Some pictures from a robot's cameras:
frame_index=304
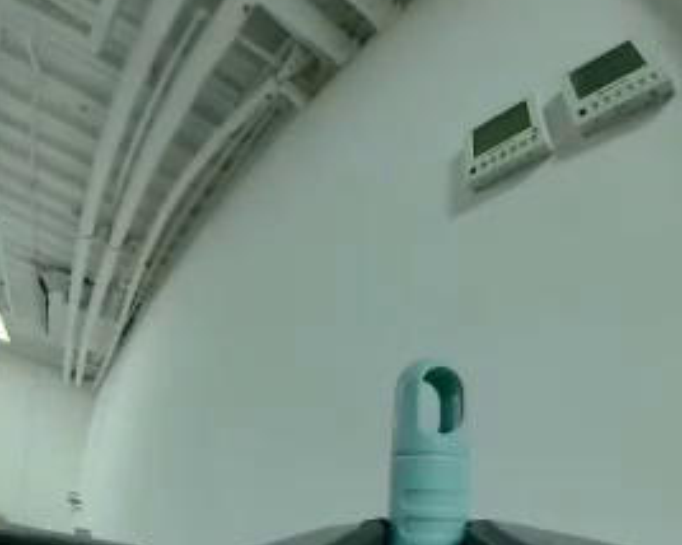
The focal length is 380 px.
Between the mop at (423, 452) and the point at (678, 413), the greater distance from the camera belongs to the point at (678, 413).
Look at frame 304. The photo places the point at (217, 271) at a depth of 1.137 m.
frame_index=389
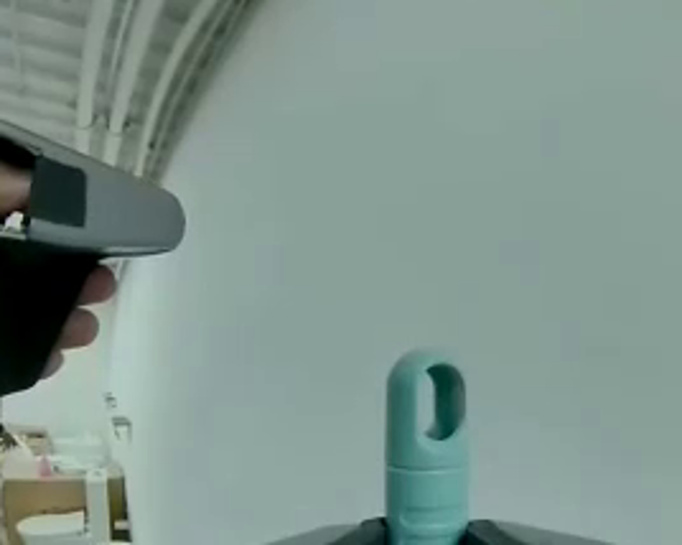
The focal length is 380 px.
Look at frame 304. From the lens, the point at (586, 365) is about 0.201 m away.
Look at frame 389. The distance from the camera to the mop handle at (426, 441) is 0.092 m.
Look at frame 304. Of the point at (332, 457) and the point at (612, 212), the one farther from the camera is the point at (332, 457).
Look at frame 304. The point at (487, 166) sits 0.345 m from the camera.
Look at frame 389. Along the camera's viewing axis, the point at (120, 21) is 1.408 m out.
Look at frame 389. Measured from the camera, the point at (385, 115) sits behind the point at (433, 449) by 0.309 m.
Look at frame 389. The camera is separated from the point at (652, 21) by 0.178 m.
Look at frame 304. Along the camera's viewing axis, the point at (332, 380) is 0.416 m out.
